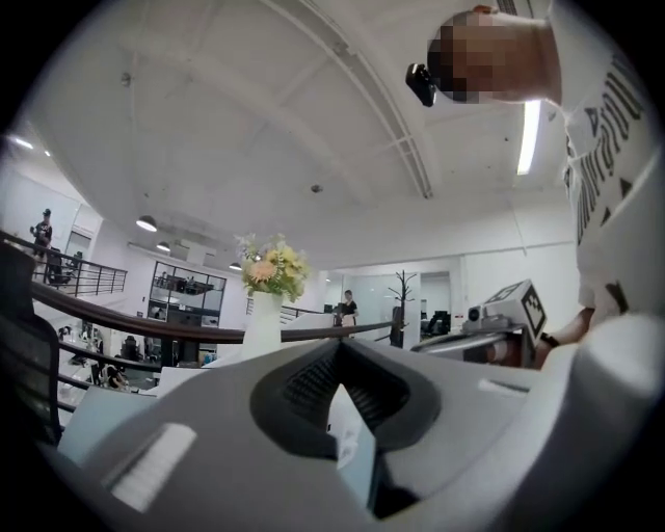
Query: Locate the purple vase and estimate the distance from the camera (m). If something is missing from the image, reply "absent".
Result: absent
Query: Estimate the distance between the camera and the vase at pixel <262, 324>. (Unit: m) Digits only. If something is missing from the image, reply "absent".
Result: 0.31
